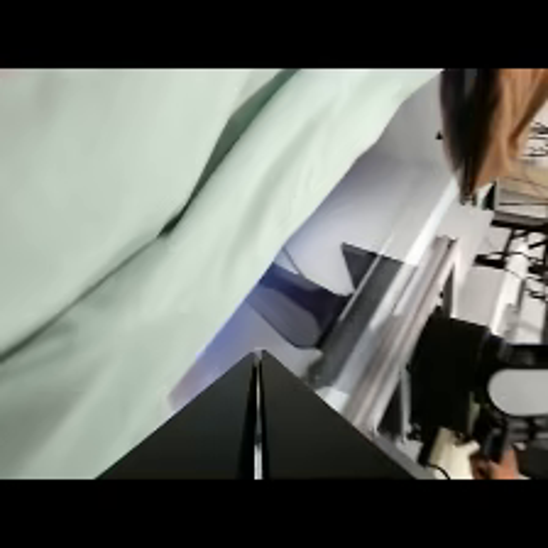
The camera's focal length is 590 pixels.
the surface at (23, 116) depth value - 0.179 m
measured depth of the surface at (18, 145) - 0.179 m
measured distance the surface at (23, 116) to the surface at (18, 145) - 0.009 m
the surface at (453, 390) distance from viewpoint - 0.671 m
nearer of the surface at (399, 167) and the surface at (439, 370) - The surface at (399, 167)
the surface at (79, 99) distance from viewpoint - 0.192 m
